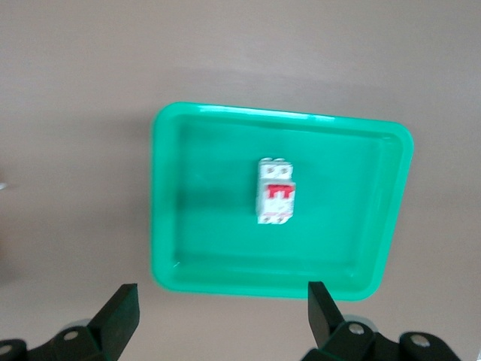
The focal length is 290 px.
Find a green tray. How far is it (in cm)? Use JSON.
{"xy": [211, 247], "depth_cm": 42.3}
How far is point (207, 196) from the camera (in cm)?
40.2
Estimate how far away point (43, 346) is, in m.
0.105
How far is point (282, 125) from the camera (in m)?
0.370
